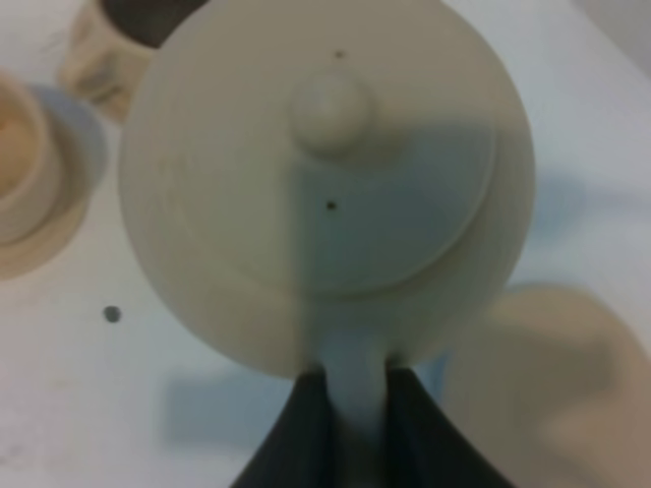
From where this photo was taken, how far away is pixel x=48, y=389? 22 cm
Does pixel x=184, y=338 appear deeper in the image than pixel x=570, y=306? no
Based on this photo, what's the distance between pixel x=481, y=20 and pixel x=95, y=222? 22 cm
Which object, pixel x=481, y=20 or pixel x=44, y=424, has more distance to the camera? pixel x=481, y=20
Range to pixel x=95, y=222? 24 cm
Give me the depth of pixel x=7, y=28. 25 cm
